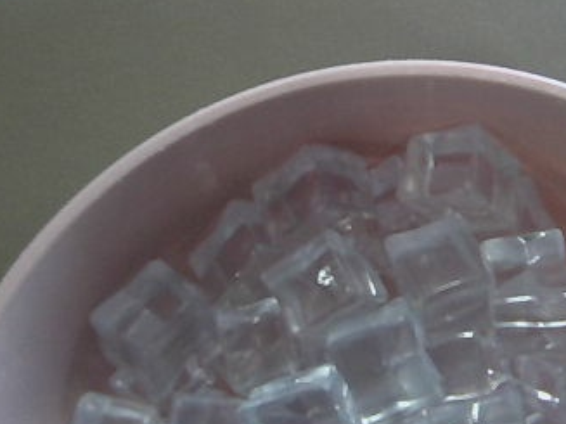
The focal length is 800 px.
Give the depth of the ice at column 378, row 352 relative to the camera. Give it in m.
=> about 0.202 m
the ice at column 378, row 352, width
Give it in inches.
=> about 0.8 in
